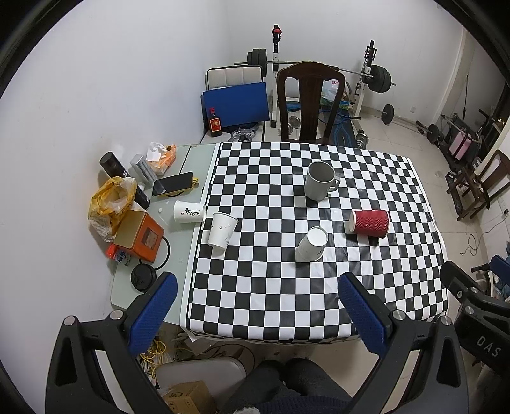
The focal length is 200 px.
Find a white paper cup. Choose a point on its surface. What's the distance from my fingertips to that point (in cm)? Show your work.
Where the fingertips would meet: pixel (256, 266), depth ≈ 13.1 cm
White paper cup: pixel (313, 244), depth ≈ 45.0 cm
Ahead = object depth - fingertip depth = 45.0 - 13.1 = 31.9 cm
Right of the fingertips ≈ 13.5 cm
Down from the fingertips ≈ 3.4 cm
Total distance = sqrt(ahead^2 + right^2 + down^2) = sqrt(31.9^2 + 13.5^2 + 3.4^2) = 34.8 cm
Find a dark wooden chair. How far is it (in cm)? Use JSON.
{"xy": [309, 102], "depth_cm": 103.1}
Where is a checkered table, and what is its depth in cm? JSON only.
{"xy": [255, 302], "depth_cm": 47.2}
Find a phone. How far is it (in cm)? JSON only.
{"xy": [173, 183], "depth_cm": 65.8}
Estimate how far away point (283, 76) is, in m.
0.898
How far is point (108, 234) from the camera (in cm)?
44.8
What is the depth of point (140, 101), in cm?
56.1
